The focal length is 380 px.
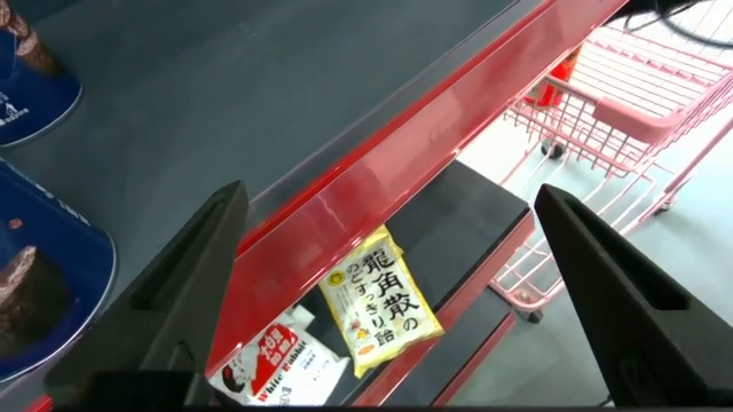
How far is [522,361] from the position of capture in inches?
36.81

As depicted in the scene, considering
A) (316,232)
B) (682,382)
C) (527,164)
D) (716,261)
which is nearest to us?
(682,382)

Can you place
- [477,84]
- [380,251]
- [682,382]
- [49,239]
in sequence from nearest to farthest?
[682,382] < [49,239] < [477,84] < [380,251]

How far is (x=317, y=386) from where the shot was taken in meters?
0.495

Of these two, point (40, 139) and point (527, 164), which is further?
point (527, 164)

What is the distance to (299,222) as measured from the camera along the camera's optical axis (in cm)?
16.1

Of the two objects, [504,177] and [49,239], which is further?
[504,177]

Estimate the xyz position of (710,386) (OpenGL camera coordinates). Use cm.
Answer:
(5.9, -2.9, -6.5)

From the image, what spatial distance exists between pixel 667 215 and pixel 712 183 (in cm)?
18.7

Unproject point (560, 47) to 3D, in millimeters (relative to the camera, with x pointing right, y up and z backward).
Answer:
(120, 102, -231)

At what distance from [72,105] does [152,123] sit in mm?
67

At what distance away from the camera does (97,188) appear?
17.5cm

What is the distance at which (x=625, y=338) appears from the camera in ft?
0.281

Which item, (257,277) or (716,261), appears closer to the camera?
(257,277)

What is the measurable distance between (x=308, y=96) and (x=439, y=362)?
32.44 inches

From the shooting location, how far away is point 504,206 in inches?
24.88

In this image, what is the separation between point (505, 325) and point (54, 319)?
0.938 meters

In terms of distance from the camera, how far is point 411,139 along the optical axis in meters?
0.183

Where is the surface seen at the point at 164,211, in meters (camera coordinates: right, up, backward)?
(-0.085, 0.001, -0.159)

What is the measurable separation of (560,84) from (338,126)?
0.414 metres

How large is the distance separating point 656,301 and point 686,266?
115.8 cm

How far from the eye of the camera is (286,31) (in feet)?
0.762

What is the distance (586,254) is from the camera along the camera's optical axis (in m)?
0.100
